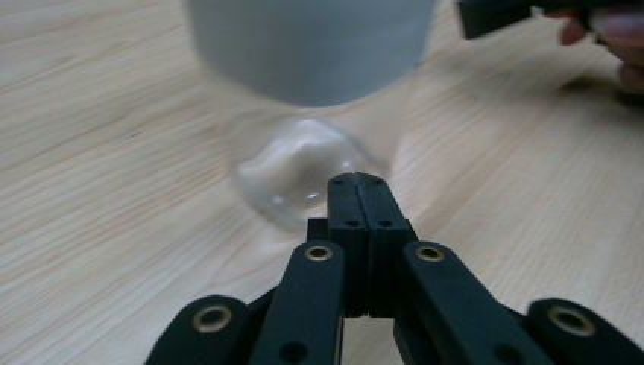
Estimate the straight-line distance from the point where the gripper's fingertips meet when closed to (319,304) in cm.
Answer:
5.8

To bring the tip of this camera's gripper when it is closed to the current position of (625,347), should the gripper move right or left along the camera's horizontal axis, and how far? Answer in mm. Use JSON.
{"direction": "right", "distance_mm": 37}

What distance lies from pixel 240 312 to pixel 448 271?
0.138 ft

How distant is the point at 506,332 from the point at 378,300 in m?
0.038

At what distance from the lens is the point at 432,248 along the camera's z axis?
3.00 inches

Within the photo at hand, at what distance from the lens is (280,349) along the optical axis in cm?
4.8

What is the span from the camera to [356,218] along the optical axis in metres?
0.090

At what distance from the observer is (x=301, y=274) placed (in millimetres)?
67

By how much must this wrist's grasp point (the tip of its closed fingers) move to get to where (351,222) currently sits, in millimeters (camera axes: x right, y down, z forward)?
(-2, 3, -25)

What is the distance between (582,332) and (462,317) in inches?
0.75

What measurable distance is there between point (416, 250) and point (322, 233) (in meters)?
0.030

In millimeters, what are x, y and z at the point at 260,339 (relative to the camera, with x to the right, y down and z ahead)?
(-9, 24, 50)

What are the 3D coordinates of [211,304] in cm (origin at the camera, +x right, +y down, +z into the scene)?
(-2.0, 2.3, 6.1)

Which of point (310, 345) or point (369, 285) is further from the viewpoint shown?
point (369, 285)

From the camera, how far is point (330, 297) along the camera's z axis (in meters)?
0.060

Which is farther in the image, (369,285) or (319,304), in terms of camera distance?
(369,285)

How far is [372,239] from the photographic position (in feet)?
0.275

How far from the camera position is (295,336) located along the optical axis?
5.1 centimetres

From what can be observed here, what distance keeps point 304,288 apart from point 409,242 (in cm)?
3.4

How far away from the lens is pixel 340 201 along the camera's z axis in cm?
10.3

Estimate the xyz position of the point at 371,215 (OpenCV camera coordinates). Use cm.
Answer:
(1.4, 0.9, 9.1)

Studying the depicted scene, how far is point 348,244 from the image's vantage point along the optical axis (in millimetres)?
85
